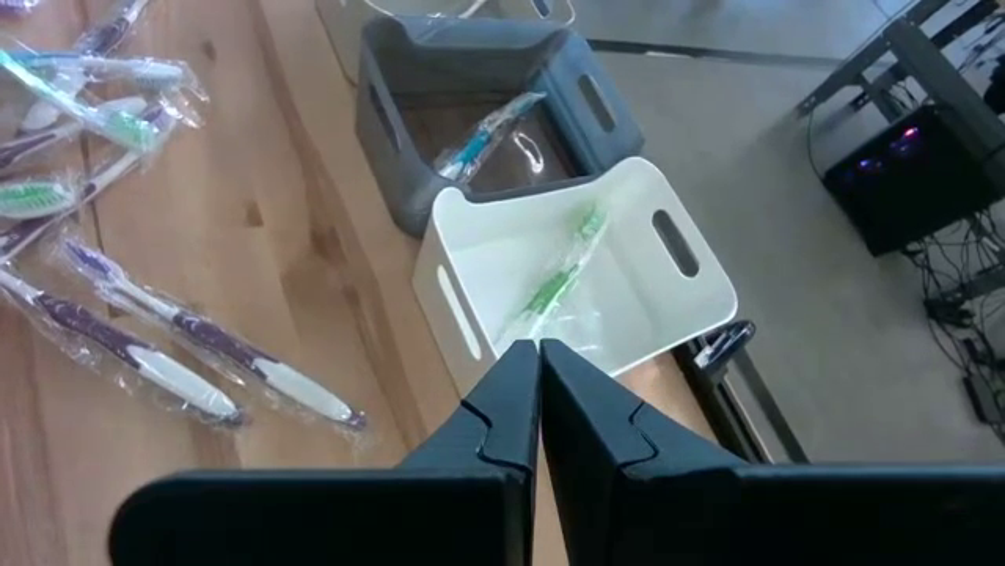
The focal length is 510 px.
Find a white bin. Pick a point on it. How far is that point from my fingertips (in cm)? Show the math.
Where the fingertips would meet: pixel (549, 364), depth ≈ 10.9 cm
White bin: pixel (493, 242), depth ≈ 38.6 cm
Ahead = object depth - fingertip depth = 38.6 - 10.9 = 27.7 cm
Right of the fingertips ≈ -1.5 cm
Down from the fingertips ≈ -4.5 cm
Distance = sqrt(ahead^2 + right^2 + down^2) = sqrt(27.7^2 + (-1.5)^2 + (-4.5)^2) = 28.1 cm
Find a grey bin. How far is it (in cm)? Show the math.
Position in the image: (445, 65)
Edges: (359, 140), (596, 61)
Span in the image = sqrt((596 - 359)^2 + (140 - 61)^2) = 250 px
Real span ≈ 20.6 cm
Distance = focal length * real span / span in the image = 510 * 20.6 / 250 = 42.0 cm
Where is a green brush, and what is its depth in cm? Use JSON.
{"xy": [33, 198], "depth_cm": 27.0}
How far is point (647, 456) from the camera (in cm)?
6.0
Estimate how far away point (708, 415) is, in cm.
39.6
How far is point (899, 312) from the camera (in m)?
2.091
